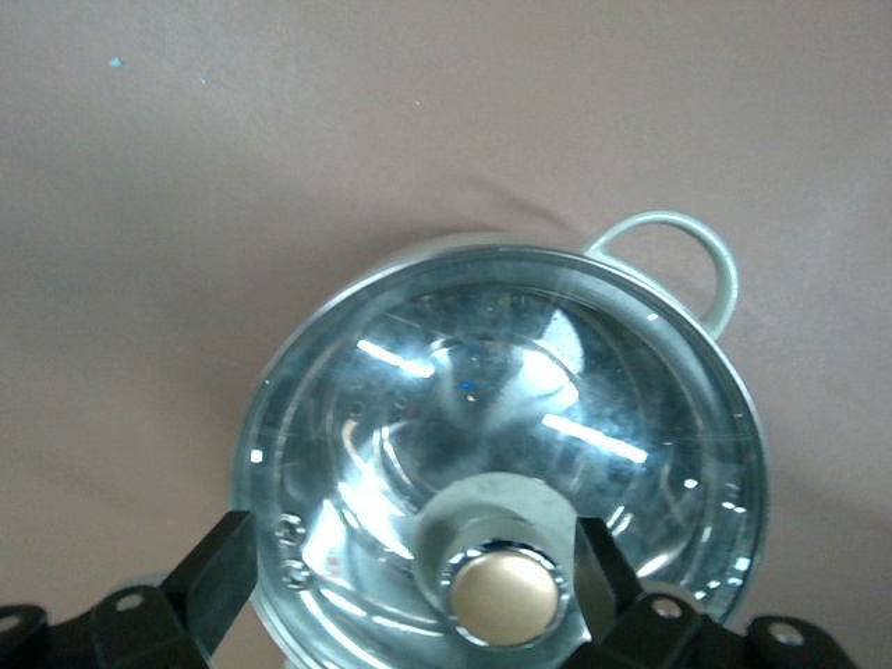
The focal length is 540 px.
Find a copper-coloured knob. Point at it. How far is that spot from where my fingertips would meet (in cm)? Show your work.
Where the fingertips would meet: pixel (416, 544), depth ≈ 16.4 cm
Copper-coloured knob: pixel (505, 597), depth ≈ 18.6 cm
Ahead = object depth − fingertip depth = 18.6 − 16.4 = 2.2 cm
Right of the fingertips ≈ 2.9 cm
Down from the fingertips ≈ 2.7 cm
Total distance = √(ahead² + right² + down²) = √(2.2² + 2.9² + 2.7²) = 4.5 cm
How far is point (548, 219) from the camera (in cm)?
34.9
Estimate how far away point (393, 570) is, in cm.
25.5
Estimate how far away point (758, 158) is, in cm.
34.2
